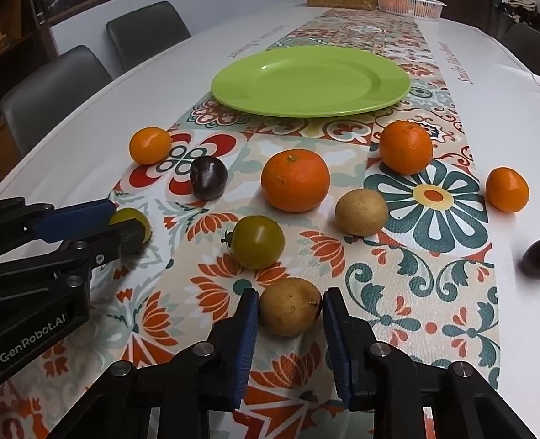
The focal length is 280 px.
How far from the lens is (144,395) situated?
61 mm

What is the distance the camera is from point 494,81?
0.308 m

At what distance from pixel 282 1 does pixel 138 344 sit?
7.123ft

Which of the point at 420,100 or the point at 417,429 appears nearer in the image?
the point at 417,429

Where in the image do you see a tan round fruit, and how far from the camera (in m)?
(290, 305), 0.110 m

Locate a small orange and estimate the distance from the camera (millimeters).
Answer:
[506, 187], 136 millimeters

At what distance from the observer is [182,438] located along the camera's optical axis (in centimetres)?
4.4

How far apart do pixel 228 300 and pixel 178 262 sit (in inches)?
1.60

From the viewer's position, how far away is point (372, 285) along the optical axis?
13.5 centimetres

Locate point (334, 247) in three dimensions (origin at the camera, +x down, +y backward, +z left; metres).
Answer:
(0.016, -0.153, -0.036)

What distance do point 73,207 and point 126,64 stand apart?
1001 millimetres

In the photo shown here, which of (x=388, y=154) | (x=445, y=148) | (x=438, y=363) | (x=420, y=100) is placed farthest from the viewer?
(x=420, y=100)

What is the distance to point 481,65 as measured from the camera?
1.180ft

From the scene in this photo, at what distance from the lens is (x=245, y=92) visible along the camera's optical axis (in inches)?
11.04

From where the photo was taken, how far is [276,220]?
0.563ft

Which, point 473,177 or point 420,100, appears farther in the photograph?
point 420,100

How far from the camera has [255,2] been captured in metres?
1.606

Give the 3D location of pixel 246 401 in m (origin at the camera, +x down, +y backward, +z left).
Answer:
(0.080, -0.106, 0.012)

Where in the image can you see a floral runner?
(423, 197)

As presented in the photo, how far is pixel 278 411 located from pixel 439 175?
18.7cm
